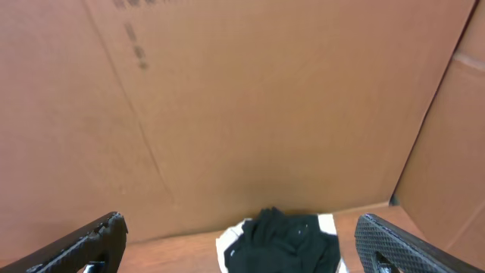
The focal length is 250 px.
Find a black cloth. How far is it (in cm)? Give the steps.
Pixel: (282, 246)
Endpoints: (237, 240), (337, 240)
Apparent span = 337 - 237 = 100 px
Actual span ≈ 24.3 cm
Distance from the camera = focal length * actual span / apparent span = 250 * 24.3 / 100 = 60.8 cm
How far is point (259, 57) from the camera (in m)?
0.455
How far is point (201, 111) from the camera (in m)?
0.505
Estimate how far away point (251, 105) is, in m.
0.515
